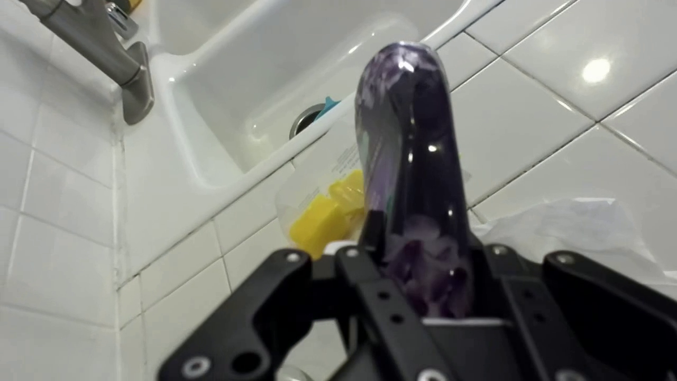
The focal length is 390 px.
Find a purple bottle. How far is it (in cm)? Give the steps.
Pixel: (403, 105)
Edge pixels: (365, 189), (461, 175)
Size in the image = √((461 − 365)² + (189 − 175)²) = 97 px
Actual size ≈ 4.1 cm
Distance = focal length × actual size / size in the image = 390 × 4.1 / 97 = 16.5 cm
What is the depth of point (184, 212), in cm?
48.0
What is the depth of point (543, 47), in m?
0.344
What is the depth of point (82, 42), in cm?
63.9
